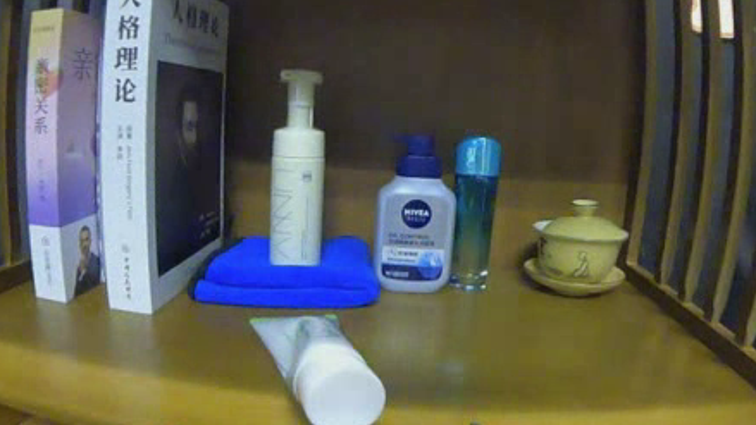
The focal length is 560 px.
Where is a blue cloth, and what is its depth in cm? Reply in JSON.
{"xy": [336, 286], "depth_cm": 40.2}
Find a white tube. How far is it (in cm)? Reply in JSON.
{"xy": [336, 389], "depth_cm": 22.8}
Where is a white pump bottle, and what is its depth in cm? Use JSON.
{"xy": [298, 143], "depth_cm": 44.3}
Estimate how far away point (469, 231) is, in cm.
44.2
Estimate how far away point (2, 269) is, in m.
0.386
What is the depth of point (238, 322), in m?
0.366
